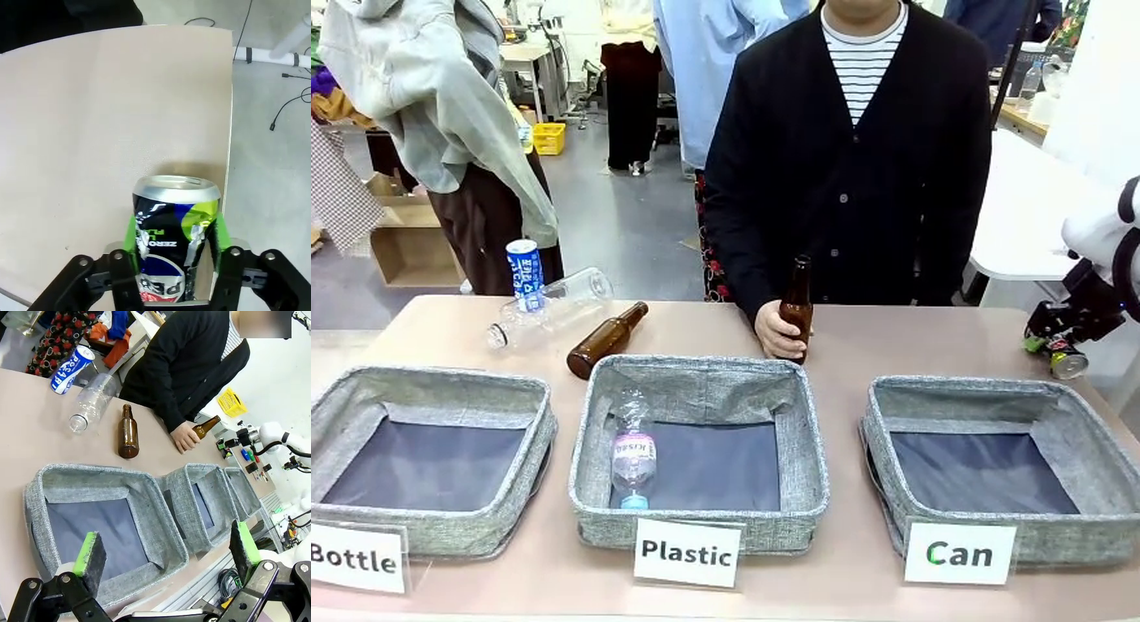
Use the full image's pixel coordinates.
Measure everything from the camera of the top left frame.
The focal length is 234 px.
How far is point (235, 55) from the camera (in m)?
0.923
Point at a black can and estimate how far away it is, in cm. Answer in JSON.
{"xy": [175, 195], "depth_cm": 10.9}
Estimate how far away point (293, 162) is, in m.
0.964
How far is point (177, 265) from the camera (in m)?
0.112
